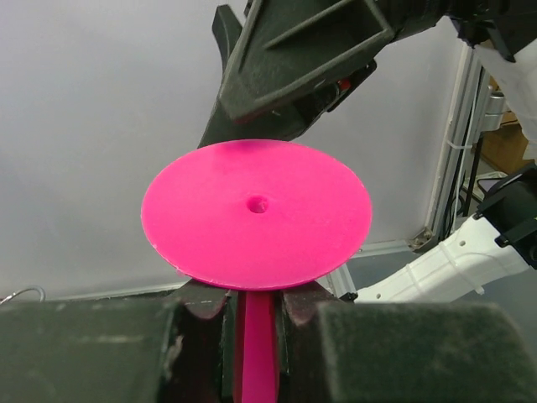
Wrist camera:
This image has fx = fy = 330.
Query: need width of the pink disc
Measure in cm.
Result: 7.4
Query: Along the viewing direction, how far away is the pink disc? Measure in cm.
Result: 10.7
